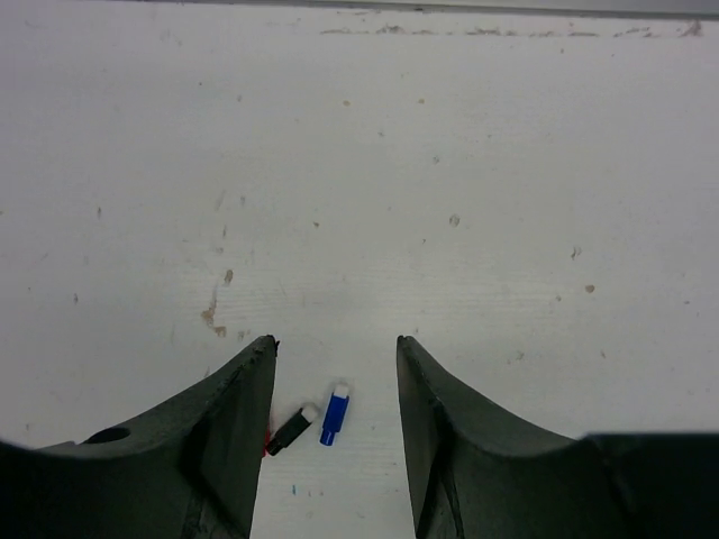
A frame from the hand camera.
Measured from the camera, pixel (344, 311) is 30 cm away.
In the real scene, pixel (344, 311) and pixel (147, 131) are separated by 19 cm, point to point.
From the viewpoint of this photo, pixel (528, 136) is 32 cm away.
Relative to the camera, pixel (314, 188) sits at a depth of 31 cm.
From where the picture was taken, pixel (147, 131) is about 31 cm away.
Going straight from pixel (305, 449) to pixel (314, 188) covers 18 cm.
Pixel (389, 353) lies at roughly 30 cm from the camera.
